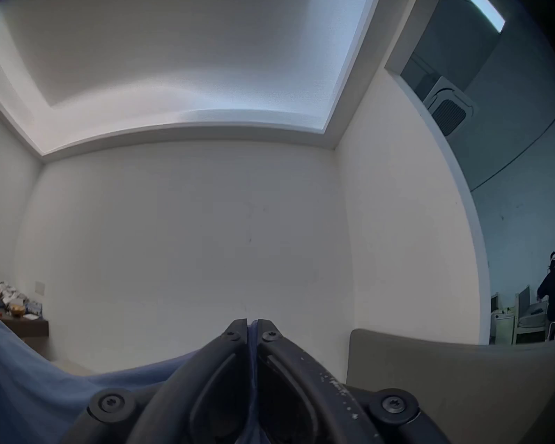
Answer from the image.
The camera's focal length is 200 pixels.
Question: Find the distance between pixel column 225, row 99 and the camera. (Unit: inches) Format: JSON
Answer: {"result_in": 58.9}

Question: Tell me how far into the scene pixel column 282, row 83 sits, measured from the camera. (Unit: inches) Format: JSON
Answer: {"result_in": 54.5}

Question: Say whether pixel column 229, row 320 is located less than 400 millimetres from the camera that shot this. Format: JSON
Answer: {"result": false}

